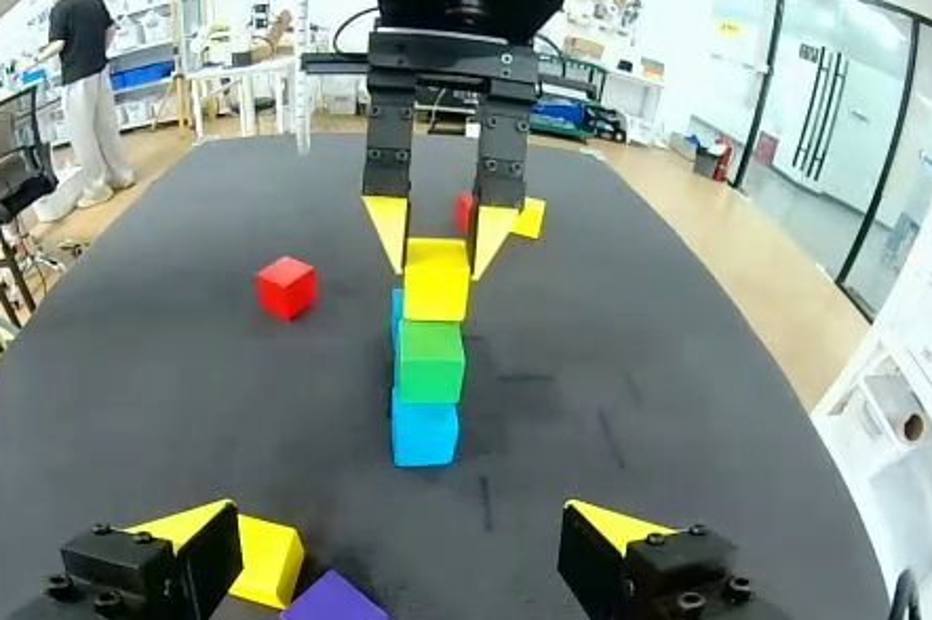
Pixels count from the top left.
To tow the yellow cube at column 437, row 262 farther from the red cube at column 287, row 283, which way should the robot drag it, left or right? right
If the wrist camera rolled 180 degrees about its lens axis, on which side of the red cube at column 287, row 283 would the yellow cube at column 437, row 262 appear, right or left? left
